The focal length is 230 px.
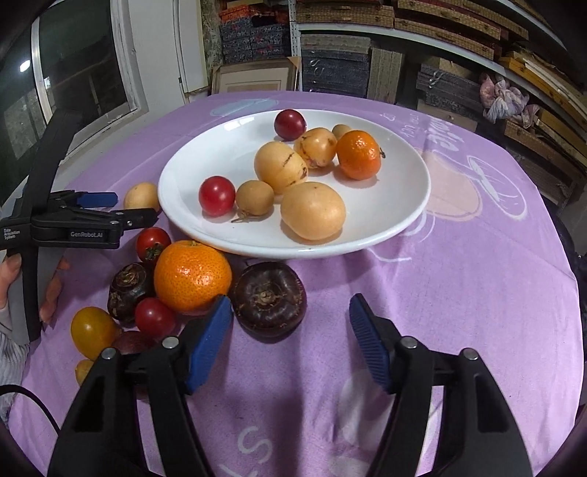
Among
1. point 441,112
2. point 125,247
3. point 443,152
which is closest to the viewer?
point 125,247

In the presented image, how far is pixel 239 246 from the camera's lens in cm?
11.9

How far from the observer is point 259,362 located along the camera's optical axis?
11.3cm

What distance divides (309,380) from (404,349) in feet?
0.202

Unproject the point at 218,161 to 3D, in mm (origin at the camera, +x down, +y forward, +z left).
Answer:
(-94, 245, 85)

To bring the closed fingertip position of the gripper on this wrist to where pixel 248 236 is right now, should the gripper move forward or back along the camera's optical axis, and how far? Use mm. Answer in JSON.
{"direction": "forward", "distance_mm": 33}

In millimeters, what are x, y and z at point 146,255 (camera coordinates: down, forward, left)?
(10, 140, 104)

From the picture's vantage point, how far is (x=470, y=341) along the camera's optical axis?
0.345 feet

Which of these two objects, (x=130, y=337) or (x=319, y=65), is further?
(x=319, y=65)

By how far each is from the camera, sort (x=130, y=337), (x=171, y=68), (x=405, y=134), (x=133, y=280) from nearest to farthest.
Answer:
1. (x=130, y=337)
2. (x=133, y=280)
3. (x=405, y=134)
4. (x=171, y=68)

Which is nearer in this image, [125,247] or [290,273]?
[290,273]

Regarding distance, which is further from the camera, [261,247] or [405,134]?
[405,134]

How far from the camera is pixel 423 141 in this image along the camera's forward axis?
30.3 centimetres

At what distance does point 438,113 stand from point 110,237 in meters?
1.320

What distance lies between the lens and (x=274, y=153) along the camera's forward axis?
0.166 m

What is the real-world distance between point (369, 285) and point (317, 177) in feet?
0.396

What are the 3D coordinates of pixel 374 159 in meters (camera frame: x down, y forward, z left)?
(-0.072, 0.178, -0.074)

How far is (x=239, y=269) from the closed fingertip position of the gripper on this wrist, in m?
0.044

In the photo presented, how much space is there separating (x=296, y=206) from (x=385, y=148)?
0.157 meters

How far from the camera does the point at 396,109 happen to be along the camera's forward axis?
429 millimetres

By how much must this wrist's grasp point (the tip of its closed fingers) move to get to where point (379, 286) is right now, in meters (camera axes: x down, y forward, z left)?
(-0.008, 0.002, -0.055)

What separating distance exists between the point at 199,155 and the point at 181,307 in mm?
190

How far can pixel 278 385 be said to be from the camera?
4.09 inches

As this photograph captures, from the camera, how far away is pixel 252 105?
449 millimetres

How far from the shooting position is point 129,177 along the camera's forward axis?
272mm

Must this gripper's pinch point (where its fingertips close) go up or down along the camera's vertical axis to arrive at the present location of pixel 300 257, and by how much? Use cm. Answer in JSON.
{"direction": "up", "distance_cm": 2.8}

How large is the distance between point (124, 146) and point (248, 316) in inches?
20.85
